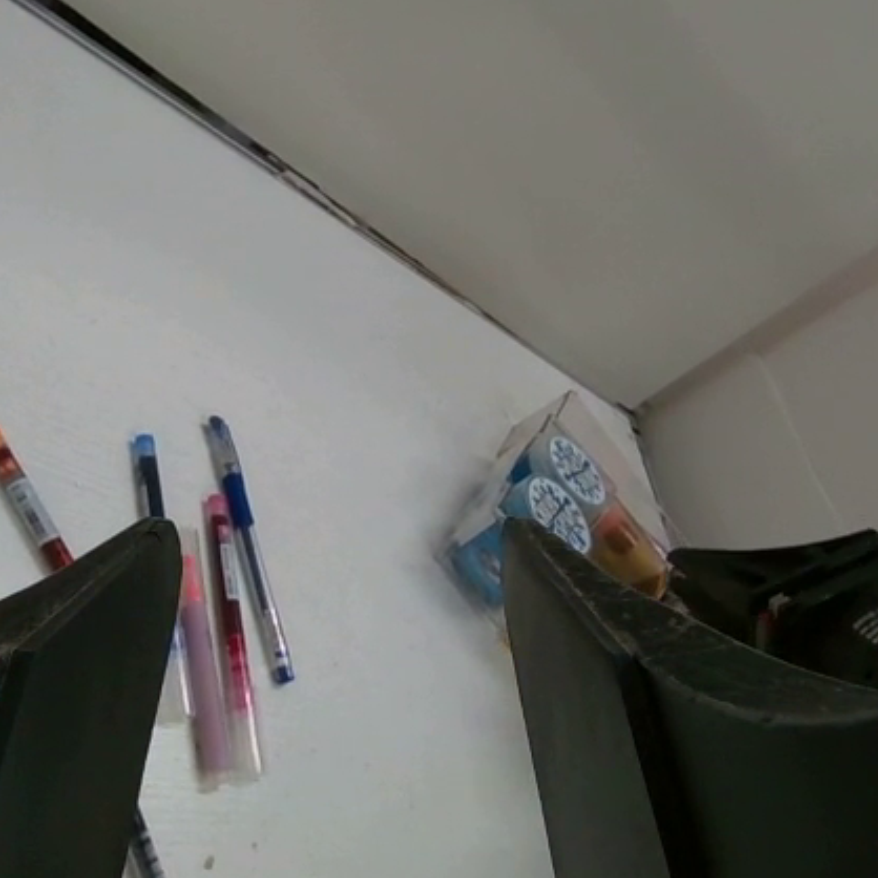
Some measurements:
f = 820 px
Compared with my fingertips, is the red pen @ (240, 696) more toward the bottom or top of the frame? bottom
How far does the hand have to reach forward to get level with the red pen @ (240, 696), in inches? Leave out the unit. 3
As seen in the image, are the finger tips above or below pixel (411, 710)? above
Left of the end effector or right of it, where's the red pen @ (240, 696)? left
